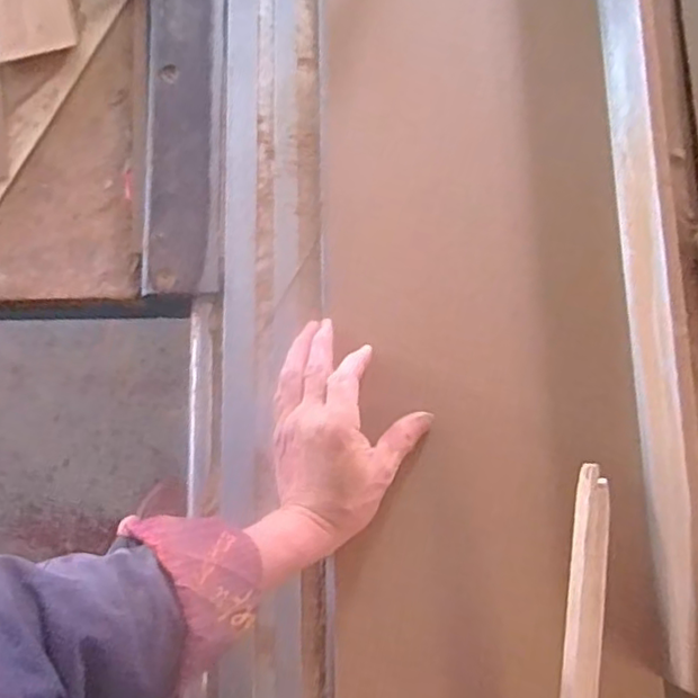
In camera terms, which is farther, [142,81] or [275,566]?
[142,81]

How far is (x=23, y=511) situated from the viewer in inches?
52.53

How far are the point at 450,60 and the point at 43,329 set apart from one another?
1138 millimetres

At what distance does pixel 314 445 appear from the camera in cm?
48.7

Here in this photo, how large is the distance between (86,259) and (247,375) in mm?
188

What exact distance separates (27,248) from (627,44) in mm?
534

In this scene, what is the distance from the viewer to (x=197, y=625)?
39.4cm

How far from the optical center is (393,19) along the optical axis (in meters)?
0.627

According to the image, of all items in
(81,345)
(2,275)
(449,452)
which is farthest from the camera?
(81,345)

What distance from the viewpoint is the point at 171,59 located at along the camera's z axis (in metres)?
0.636

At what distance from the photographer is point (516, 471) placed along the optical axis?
20.99 inches

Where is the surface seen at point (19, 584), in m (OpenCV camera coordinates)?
(-0.170, 0.122, 0.350)

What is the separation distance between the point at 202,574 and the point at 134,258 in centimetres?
32.0

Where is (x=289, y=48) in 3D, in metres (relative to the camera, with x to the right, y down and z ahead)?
(-0.053, -0.266, 0.640)

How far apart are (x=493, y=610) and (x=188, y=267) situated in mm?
368

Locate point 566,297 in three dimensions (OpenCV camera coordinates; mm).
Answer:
(176, -40, 562)

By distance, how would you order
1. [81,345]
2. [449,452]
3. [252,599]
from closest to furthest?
[252,599]
[449,452]
[81,345]

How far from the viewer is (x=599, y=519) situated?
44.9 centimetres

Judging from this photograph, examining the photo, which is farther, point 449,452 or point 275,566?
point 449,452

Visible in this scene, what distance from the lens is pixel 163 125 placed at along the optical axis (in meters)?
0.619

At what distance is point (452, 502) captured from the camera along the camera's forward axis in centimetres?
53.0

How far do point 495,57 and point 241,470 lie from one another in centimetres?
40.5
